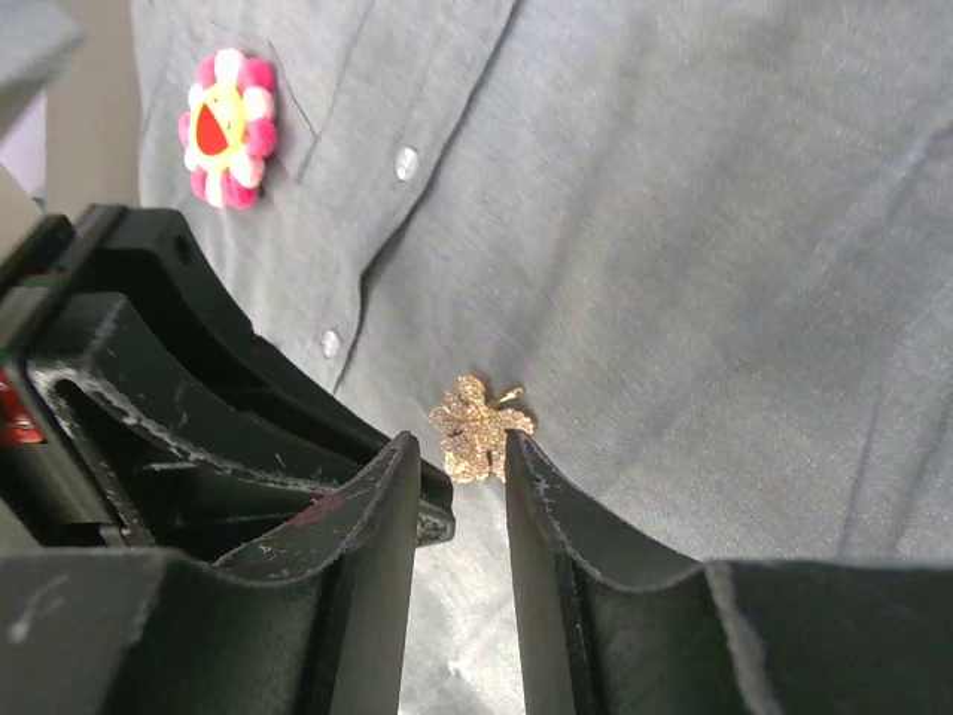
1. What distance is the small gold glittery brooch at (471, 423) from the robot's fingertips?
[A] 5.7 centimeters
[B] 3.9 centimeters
A
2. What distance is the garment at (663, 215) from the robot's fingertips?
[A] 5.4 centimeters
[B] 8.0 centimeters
B
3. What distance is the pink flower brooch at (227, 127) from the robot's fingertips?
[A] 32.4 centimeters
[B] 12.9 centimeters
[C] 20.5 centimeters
C
